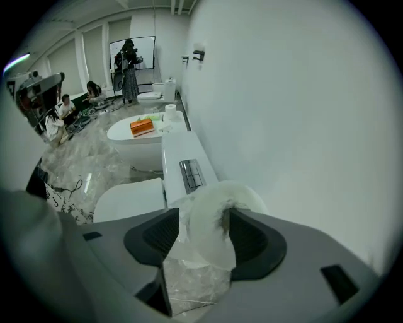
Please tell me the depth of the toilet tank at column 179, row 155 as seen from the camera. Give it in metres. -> That's 0.249 m.
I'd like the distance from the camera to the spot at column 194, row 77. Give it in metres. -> Close to 1.029 m.
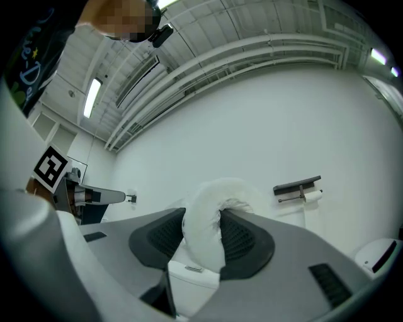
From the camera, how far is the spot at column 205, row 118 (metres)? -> I'd estimate 1.049 m.
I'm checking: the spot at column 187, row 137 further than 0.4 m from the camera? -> Yep.
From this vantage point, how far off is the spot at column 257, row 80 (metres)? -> The camera is 0.931 m from the spot at column 257, row 80.
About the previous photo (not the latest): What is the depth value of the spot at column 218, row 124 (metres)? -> 0.625 m from the camera.
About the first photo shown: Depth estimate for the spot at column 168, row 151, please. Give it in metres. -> Approximately 0.251 m.
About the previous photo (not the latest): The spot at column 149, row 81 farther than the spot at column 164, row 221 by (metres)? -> Roughly 1.780 m.
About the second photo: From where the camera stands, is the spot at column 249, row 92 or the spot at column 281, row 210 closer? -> The spot at column 281, row 210.
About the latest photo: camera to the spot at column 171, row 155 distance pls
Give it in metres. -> Depth: 1.072 m.
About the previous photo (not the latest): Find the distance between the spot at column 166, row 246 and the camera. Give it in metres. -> Its depth is about 0.065 m.
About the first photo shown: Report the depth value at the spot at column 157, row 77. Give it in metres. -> The camera is 1.848 m from the spot at column 157, row 77.
